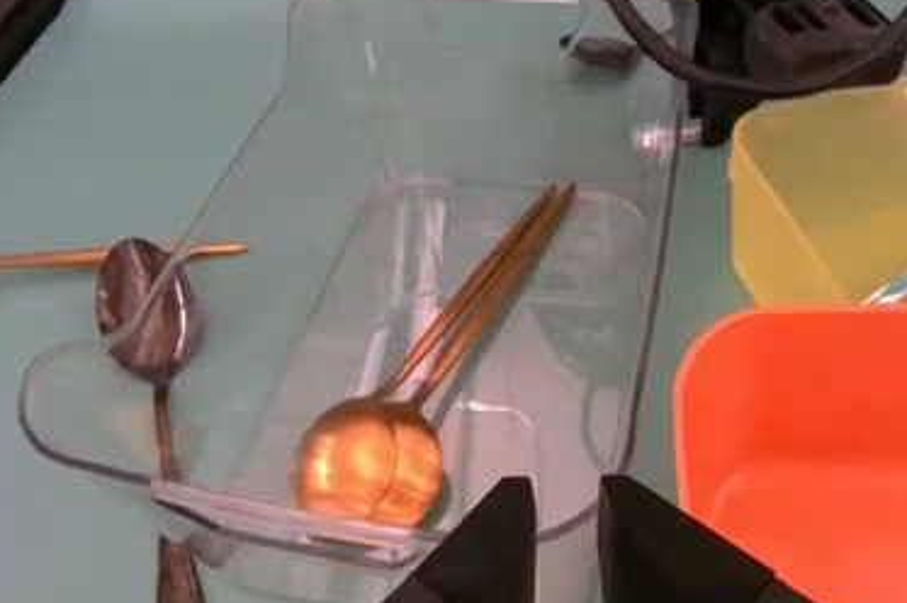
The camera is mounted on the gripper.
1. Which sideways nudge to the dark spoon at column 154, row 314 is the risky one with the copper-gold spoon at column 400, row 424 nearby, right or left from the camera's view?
Right.
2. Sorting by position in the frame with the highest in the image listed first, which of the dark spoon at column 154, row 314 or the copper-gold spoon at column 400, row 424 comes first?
The dark spoon.
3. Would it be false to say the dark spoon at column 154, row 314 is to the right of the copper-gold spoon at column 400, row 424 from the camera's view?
Yes.
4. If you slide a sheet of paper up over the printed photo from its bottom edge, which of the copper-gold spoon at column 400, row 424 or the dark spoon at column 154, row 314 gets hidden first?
The copper-gold spoon.
